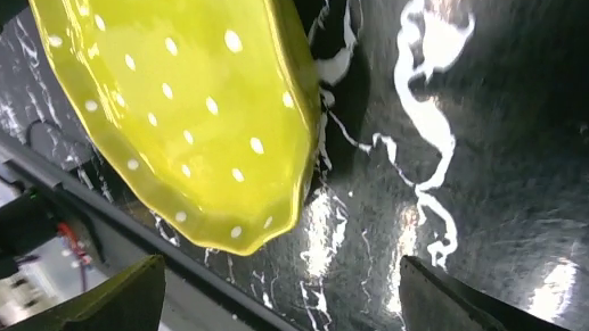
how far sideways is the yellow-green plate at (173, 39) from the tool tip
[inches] left by 2 inches
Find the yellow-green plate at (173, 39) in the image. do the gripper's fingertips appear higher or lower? lower
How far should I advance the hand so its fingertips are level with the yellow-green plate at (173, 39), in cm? approximately 11 centimetres
